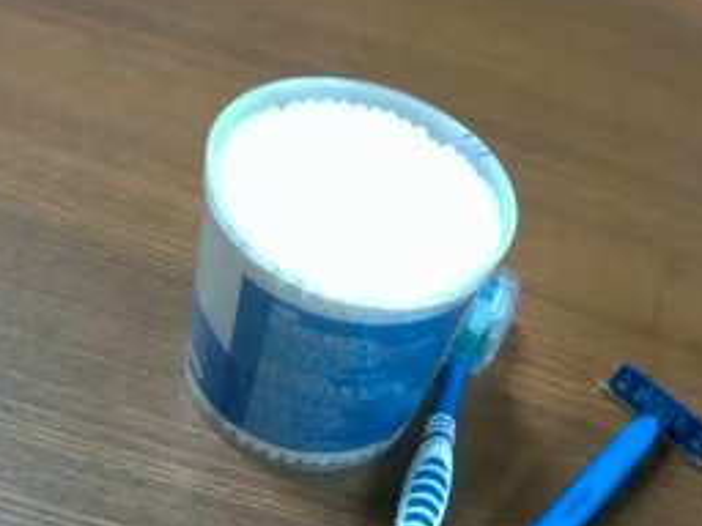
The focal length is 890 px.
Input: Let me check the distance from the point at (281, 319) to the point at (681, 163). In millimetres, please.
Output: ~277 mm
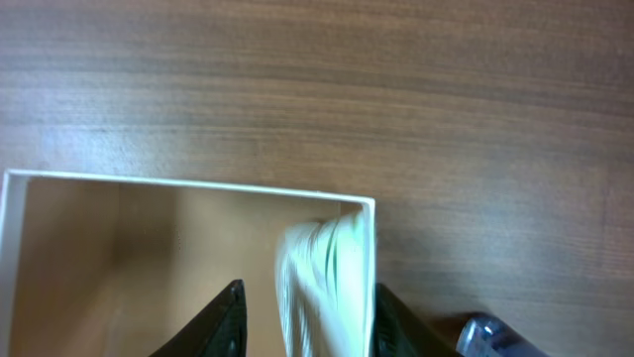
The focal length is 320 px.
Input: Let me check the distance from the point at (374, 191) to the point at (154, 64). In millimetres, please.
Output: ~212 mm
